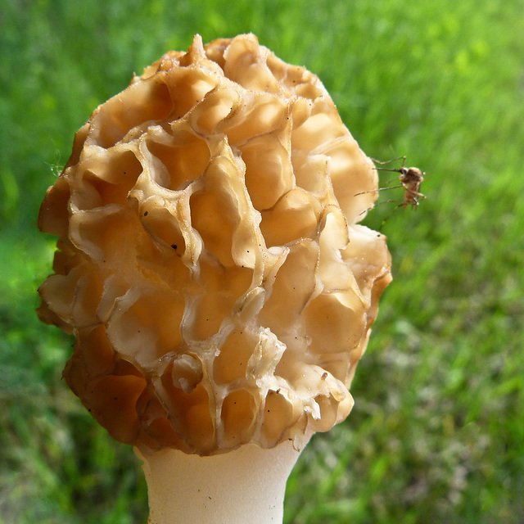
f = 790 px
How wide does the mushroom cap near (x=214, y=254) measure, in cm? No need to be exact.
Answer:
4 cm
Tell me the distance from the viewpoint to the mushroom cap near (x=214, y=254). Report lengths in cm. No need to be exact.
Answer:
10 cm
